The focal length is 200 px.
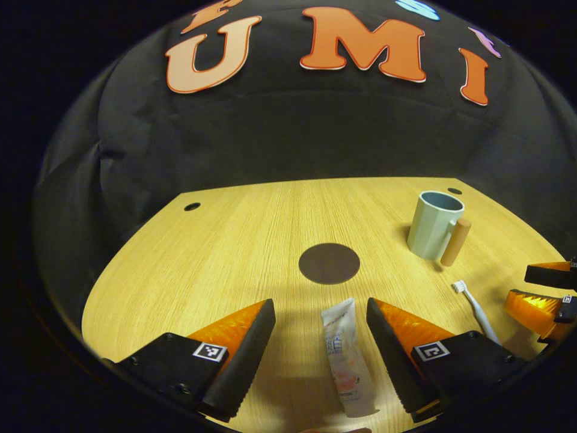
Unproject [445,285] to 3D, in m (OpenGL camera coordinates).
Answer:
(0.231, -0.119, -0.200)

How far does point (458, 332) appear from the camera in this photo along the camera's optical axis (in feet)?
0.411

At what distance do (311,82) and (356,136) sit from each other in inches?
9.35

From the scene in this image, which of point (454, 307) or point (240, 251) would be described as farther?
point (240, 251)

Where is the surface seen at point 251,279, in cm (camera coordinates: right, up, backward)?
(-6.0, -10.8, -27.9)

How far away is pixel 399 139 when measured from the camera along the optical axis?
19.85 inches

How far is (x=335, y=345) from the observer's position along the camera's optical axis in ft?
0.515

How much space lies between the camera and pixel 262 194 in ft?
1.835

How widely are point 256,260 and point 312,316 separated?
5.71 inches

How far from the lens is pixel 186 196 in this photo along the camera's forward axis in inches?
25.00

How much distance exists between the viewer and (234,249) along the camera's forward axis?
0.350 meters

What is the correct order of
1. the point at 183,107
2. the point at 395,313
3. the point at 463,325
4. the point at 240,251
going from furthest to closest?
the point at 183,107
the point at 240,251
the point at 463,325
the point at 395,313

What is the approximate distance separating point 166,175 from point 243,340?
0.735 meters

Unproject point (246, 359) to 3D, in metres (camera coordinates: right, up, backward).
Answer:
(-0.026, -0.081, -0.070)

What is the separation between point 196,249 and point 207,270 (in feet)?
0.264

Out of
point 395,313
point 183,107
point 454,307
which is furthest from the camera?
point 183,107

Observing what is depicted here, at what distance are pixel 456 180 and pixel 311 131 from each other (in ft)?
2.093

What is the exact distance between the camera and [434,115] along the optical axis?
0.435 metres

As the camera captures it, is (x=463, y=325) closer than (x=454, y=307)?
Yes

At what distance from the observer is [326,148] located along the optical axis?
560 millimetres

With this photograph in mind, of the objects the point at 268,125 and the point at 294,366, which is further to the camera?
the point at 268,125

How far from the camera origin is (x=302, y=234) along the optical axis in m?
0.371

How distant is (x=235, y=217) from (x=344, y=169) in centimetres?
37.9
